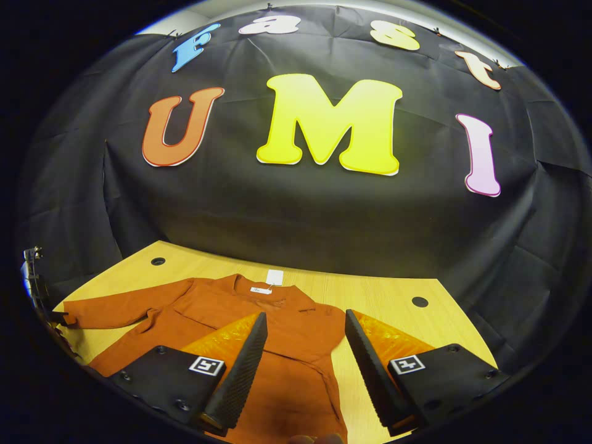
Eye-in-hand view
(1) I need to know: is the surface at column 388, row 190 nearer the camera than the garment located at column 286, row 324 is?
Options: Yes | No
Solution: No
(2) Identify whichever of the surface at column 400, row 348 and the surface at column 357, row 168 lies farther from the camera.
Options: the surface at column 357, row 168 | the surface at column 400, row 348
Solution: the surface at column 357, row 168
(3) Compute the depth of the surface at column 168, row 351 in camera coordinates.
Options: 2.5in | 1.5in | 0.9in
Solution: 2.5in
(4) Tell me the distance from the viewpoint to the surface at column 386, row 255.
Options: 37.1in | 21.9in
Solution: 21.9in
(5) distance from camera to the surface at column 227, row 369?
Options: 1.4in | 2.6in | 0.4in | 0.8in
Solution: 2.6in
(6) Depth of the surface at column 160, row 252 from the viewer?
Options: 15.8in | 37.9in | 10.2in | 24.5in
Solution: 24.5in
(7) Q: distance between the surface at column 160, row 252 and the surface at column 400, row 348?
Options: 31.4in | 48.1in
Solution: 31.4in
